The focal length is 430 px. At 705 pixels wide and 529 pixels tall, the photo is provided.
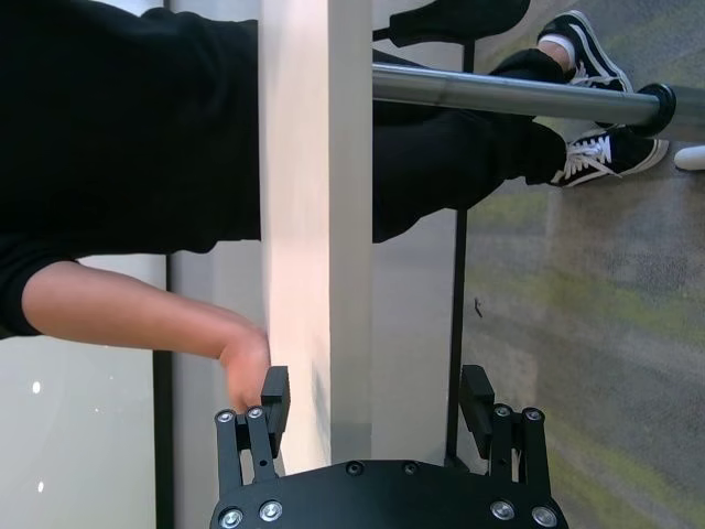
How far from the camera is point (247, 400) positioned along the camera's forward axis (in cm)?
41.7

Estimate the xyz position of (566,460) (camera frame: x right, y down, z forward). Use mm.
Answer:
(552, 481, 1078)

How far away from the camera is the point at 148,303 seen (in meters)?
0.45

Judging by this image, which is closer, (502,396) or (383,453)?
(502,396)

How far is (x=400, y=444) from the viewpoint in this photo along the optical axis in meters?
1.58

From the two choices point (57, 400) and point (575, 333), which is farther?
point (57, 400)

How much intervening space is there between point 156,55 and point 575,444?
3.862 feet

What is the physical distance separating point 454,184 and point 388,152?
131 mm

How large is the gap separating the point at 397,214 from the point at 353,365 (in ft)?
2.05

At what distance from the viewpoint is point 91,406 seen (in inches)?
50.58

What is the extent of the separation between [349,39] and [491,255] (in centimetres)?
132.8

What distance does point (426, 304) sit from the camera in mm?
1555

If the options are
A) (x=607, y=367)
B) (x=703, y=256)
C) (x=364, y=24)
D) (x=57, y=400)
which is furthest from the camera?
(x=57, y=400)

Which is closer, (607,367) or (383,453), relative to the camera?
(607,367)

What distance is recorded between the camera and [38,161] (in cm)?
48.8

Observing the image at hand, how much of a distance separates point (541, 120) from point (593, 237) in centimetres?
37.1

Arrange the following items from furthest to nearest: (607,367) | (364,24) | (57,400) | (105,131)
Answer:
(57,400), (607,367), (105,131), (364,24)

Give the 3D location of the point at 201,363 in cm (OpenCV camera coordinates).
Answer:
(-45.7, 29.4, 134.6)

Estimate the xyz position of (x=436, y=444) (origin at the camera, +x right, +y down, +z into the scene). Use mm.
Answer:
(337, 663, 1625)

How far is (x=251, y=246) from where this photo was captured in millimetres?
1359

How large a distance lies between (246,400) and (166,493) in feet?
3.89

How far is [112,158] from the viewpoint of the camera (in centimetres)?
52.4

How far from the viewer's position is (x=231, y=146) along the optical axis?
1.938 feet
